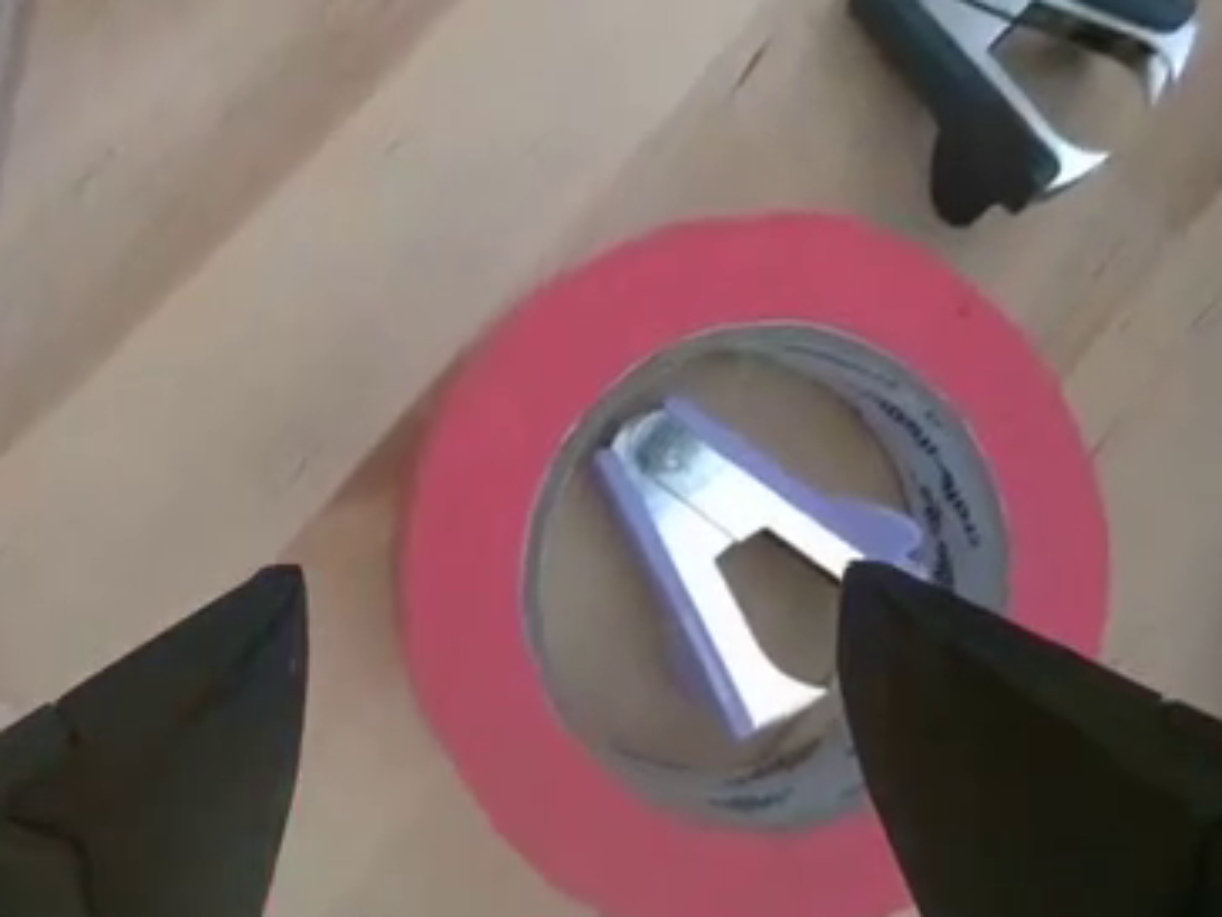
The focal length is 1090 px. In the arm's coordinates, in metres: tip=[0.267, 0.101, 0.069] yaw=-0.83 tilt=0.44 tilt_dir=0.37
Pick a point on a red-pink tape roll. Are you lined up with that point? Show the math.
Red-pink tape roll: at (525, 690)
Going straight down, the gripper lands at: (489, 564)
Gap right in the picture ≈ 0.005 m
Gap up in the picture ≈ -0.020 m
Picture right, in the arm's axes = (cos(yaw), sin(yaw)) = (cos(-0.83), sin(-0.83)) = (0.675, -0.738)
Picture up, in the arm's axes = (-sin(yaw), cos(yaw)) = (0.738, 0.675)
Move = gap right × picture right + gap up × picture up = 0.005 × (0.675, -0.738) + (-0.020) × (0.738, 0.675) = (-0.011, -0.017) m
New position = tip + move = (0.267, 0.101) + (-0.011, -0.017) = (0.256, 0.084) m
Length of the move = √((-0.011)² + (-0.017)²) = 0.02025 m
Lined up (within 0.02 m)? 0.02025 ≥ 0.02, so no
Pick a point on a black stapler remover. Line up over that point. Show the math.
Black stapler remover: at (958, 68)
Going straight down, the gripper lands at: (489, 564)
Gap right in the picture ≈ 0.085 m
Gap up in the picture ≈ 0.085 m
Picture right, in the arm's axes = (cos(yaw), sin(yaw)) = (cos(-0.83), sin(-0.83)) = (0.675, -0.738)
Picture up, in the arm's axes = (-sin(yaw), cos(yaw)) = (0.738, 0.675)
Move = gap right × picture right + gap up × picture up = 0.085 × (0.675, -0.738) + 0.085 × (0.738, 0.675) = (0.120, -0.005) m
New position = tip + move = (0.267, 0.101) + (0.120, -0.005) = (0.387, 0.096) m
Length of the move = √(0.120² + (-0.005)²) = 0.120 m
Lined up to begin with (within 0.02 m)? 0.120 ≥ 0.02, so no
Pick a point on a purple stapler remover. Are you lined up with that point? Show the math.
Purple stapler remover: at (683, 505)
Going straight down, the gripper lands at: (489, 564)
Gap right in the picture ≈ 0.035 m
Gap up in the picture ≈ 0.009 m
Picture right, in the arm's axes = (cos(yaw), sin(yaw)) = (cos(-0.83), sin(-0.83)) = (0.675, -0.738)
Picture up, in the arm's axes = (-sin(yaw), cos(yaw)) = (0.738, 0.675)
Move = gap right × picture right + gap up × picture up = 0.035 × (0.675, -0.738) + 0.009 × (0.738, 0.675) = (0.030, -0.020) m
New position = tip + move = (0.267, 0.101) + (0.030, -0.020) = (0.297, 0.081) m
Length of the move = √(0.030² + (-0.020)²) = 0.036 m
Lined up (within 0.02 m)? 0.036 ≥ 0.02, so no
